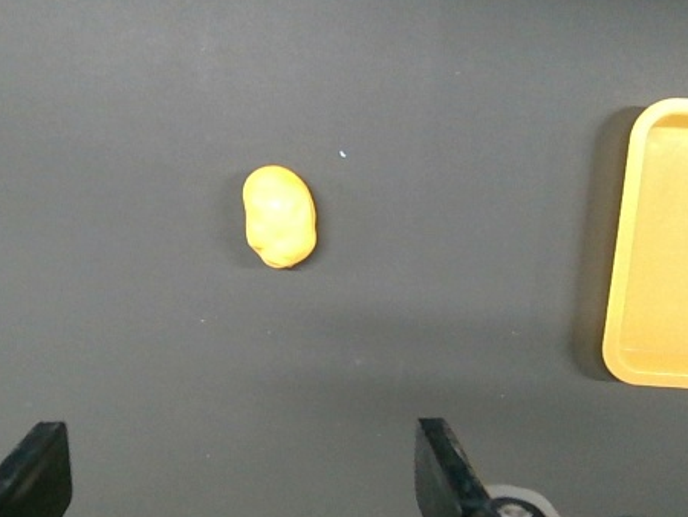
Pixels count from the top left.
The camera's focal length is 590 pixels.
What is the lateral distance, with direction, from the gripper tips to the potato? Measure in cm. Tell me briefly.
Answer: My estimate is 0.7 centimetres to the right.
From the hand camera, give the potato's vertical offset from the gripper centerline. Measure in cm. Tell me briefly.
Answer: The potato is 4.6 centimetres up.
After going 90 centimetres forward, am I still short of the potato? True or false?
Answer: false
